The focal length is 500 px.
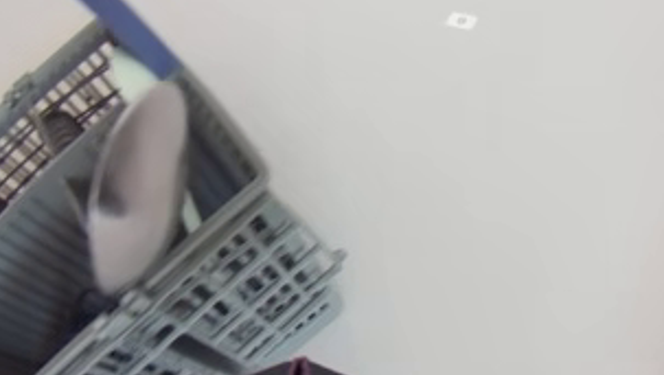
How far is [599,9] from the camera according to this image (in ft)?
0.973

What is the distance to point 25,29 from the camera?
0.507 meters

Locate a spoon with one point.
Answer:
[139, 178]

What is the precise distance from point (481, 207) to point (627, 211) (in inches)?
3.11

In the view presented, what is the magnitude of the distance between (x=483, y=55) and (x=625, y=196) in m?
0.123

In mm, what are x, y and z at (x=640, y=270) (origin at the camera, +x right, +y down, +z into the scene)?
(150, 36, 206)

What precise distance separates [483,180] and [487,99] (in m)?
0.055

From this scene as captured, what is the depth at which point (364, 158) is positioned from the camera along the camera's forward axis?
27.7 centimetres

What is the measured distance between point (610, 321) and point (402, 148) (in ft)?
0.469

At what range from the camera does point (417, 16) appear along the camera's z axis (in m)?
0.328

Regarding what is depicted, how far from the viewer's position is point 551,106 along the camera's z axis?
0.265 metres

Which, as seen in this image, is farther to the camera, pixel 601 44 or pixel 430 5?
pixel 430 5

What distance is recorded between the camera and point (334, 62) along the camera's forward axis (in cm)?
32.3

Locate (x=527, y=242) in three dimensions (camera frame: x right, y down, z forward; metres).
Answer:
(0.095, 0.025, 0.229)

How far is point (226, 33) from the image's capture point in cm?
37.1

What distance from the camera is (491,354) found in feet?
0.677

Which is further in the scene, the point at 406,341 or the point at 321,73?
the point at 321,73

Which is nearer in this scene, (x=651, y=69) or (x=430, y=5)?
(x=651, y=69)

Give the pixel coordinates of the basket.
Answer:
(172,319)
